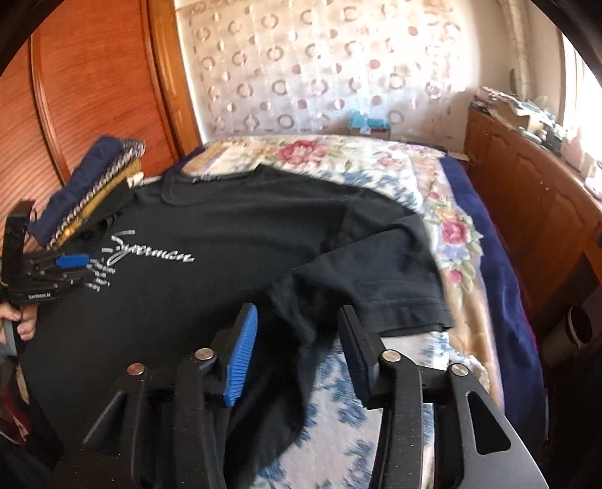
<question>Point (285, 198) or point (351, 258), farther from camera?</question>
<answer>point (285, 198)</answer>
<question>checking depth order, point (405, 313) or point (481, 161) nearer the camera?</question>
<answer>point (405, 313)</answer>
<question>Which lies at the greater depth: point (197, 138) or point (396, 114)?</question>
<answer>point (197, 138)</answer>
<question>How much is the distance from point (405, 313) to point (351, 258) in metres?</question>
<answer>0.06</answer>
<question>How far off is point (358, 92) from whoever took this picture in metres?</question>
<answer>1.60</answer>
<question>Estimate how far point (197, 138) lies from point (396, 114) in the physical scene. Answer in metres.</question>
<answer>1.89</answer>
